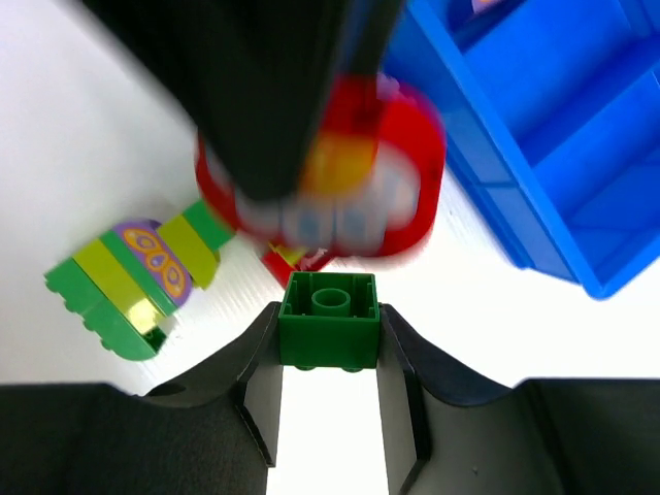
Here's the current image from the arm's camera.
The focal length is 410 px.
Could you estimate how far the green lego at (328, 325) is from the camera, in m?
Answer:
Somewhere near 0.124 meters.
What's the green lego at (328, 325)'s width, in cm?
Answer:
About 3.1 centimeters across.
